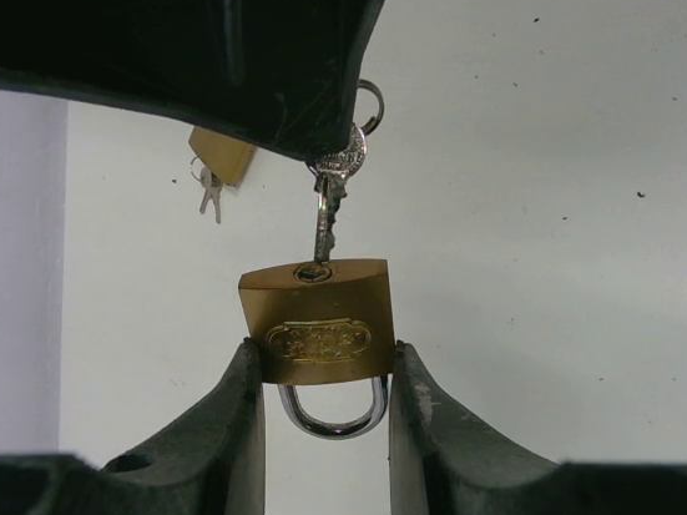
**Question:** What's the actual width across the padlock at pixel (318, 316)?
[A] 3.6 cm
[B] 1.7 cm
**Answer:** [A]

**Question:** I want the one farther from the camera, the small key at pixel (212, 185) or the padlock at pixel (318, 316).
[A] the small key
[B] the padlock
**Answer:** [A]

